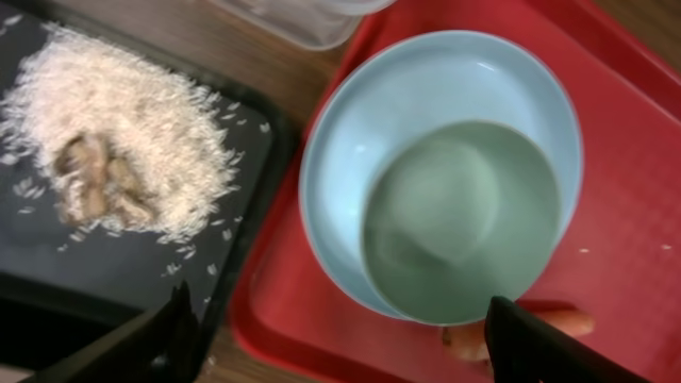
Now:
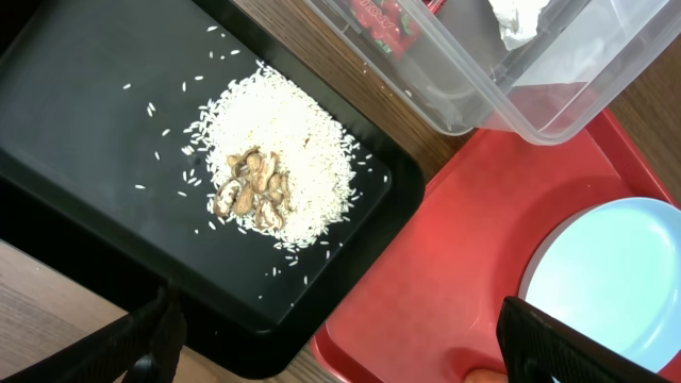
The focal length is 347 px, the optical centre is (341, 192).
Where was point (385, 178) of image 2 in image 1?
[263, 127]
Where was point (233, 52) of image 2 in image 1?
[10, 21]
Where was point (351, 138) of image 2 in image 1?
[203, 90]
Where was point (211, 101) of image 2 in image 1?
[7, 92]
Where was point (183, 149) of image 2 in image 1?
[3, 160]
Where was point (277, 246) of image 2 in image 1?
[161, 241]
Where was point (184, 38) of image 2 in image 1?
out of view
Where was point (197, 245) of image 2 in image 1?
[68, 263]
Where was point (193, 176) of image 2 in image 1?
[29, 187]
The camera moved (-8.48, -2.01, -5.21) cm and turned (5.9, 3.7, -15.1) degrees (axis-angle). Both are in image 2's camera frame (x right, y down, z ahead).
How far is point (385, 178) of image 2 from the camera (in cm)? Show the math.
Match in image 1: (263, 127)
Lens distortion: small
Corrected for the turn = (263, 127) rotated by (-5.9, -3.7, 15.1) degrees = (256, 141)
Shift in x = 256 - 385 = -129 px
Pixels from centre = 256 - 341 = -85 px
Depth = (focal length × move right - pixels from centre × move ahead) / shift = (347 × (-8.48) - (-85) × (-5.21)) / (-129) = (-2942.56 - 442.85) / (-129) = -3385.41 / (-129) = 26.2 cm
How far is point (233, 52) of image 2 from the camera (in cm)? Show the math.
Match in image 1: (10, 21)
Lens distortion: small
Corrected for the turn = (10, 21) rotated by (-5.9, -3.7, 15.1) degrees = (39, -27)
Shift in x = 39 - 233 = -194 px
Pixels from centre = 39 - 341 = -302 px
Depth = (focal length × move right - pixels from centre × move ahead) / shift = (347 × (-8.48) - (-302) × (-5.21)) / (-194) = (-2942.56 - 1573.42) / (-194) = -4515.98 / (-194) = 23.3 cm
